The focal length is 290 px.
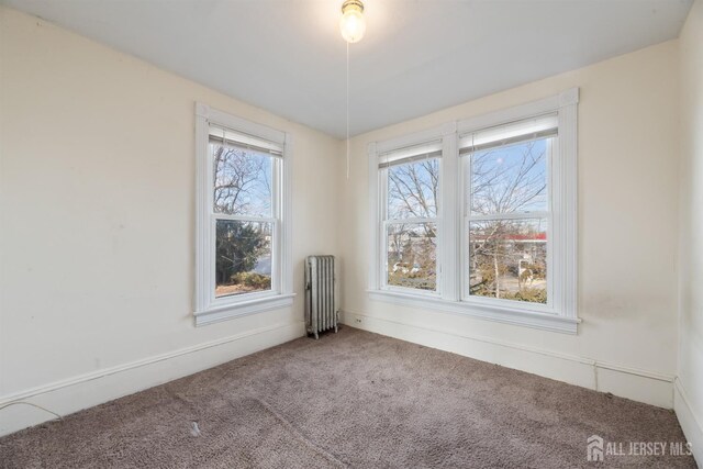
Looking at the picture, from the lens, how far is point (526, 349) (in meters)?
2.53

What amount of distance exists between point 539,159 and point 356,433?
261cm

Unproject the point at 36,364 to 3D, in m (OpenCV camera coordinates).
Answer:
(-1.95, 0.80, 1.81)

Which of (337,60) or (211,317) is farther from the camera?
(211,317)

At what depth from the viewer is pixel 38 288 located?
181 cm

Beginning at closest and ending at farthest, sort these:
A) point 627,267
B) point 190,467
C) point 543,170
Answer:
1. point 190,467
2. point 627,267
3. point 543,170

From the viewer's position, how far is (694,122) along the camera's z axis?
1656 millimetres

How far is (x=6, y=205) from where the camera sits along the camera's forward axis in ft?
5.60

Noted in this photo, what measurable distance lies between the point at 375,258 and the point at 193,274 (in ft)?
6.45

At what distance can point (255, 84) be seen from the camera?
2.56m

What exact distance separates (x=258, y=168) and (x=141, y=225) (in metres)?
1.24

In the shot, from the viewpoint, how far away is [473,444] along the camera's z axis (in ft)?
5.42

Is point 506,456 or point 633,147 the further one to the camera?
point 633,147

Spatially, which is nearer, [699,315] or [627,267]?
[699,315]

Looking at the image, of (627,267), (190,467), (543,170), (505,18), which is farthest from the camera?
(543,170)

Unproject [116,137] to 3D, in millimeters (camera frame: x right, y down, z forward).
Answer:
(-1704, -702, 2117)

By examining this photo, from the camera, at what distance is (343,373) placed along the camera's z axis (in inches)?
98.8

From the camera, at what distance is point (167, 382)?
91.4 inches

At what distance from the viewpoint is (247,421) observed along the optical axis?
6.06ft

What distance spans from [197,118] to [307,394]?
96.9 inches

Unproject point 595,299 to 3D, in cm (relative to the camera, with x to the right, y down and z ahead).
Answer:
(187, 49, 222)

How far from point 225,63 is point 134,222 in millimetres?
1409

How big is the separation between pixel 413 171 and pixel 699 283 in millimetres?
2363
